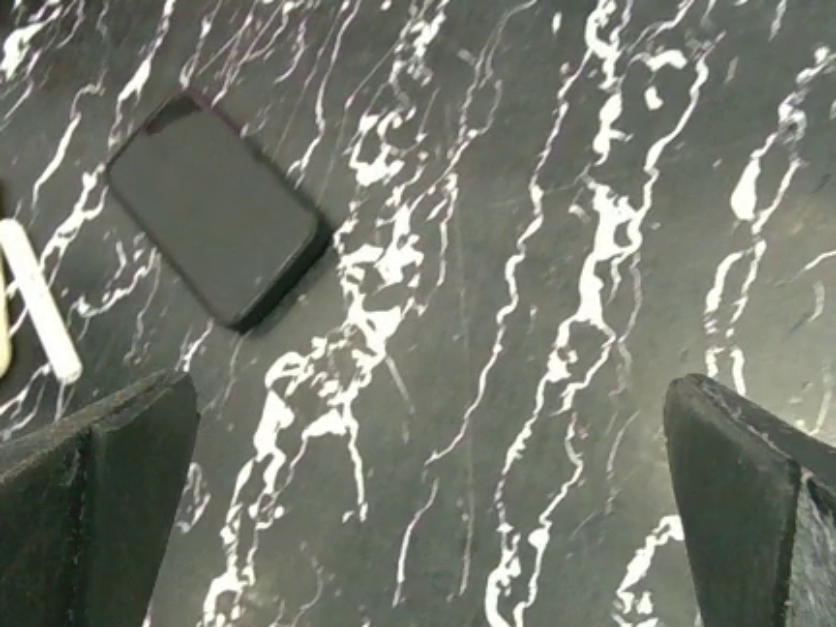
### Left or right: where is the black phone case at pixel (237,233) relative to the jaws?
Left.

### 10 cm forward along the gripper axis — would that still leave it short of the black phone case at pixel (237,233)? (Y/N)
Y.

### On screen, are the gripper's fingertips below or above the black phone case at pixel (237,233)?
Below.

